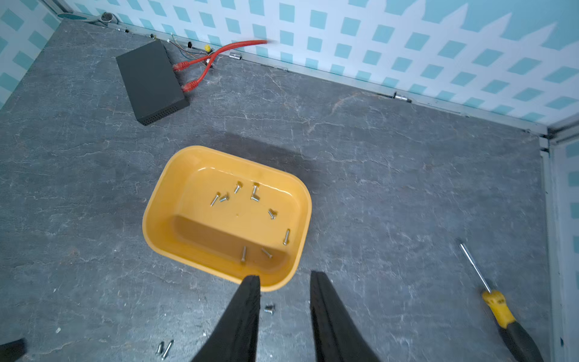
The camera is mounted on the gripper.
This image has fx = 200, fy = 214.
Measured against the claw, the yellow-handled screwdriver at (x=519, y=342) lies right.
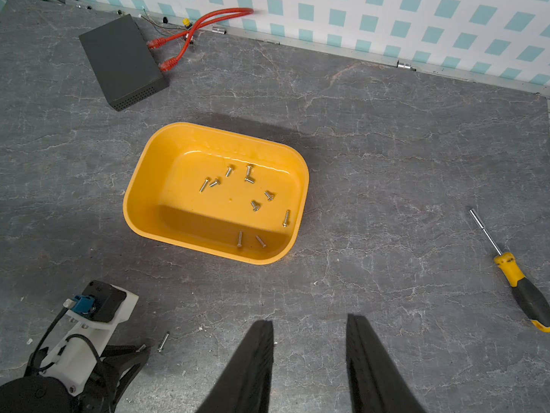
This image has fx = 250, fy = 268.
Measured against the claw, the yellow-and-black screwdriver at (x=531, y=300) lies right.
